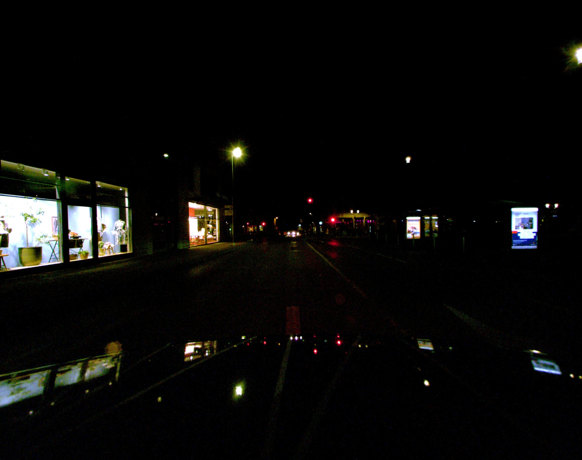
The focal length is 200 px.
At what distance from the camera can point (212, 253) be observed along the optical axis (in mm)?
12877

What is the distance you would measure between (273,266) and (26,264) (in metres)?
8.10

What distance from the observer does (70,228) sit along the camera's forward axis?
27.1ft

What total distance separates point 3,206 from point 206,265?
6.40 m

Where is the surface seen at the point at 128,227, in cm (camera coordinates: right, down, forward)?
(-815, -23, 1016)

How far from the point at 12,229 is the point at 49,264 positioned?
157cm

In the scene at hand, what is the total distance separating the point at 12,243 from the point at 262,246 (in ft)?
47.2

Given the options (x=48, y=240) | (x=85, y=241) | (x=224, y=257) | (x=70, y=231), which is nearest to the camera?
(x=48, y=240)

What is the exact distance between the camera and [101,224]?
9570mm

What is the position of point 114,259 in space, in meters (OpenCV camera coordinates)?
(-8.10, 1.23, 9.34)

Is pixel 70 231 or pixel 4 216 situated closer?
pixel 4 216

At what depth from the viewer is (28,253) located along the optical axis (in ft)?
21.5

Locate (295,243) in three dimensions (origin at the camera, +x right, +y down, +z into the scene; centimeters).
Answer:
(40, 117, 2212)

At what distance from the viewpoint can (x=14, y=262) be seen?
21.8 feet

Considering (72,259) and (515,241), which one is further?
(515,241)

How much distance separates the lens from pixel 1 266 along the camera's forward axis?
636 cm

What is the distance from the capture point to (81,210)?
8729 millimetres

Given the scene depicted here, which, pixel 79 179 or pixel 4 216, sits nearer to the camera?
pixel 4 216

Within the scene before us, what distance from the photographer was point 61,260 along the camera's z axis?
727 centimetres

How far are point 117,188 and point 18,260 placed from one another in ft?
16.6

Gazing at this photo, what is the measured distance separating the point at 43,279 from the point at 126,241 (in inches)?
153

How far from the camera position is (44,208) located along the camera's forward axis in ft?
24.4

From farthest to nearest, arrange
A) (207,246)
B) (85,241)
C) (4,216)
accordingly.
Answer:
(207,246) > (85,241) > (4,216)
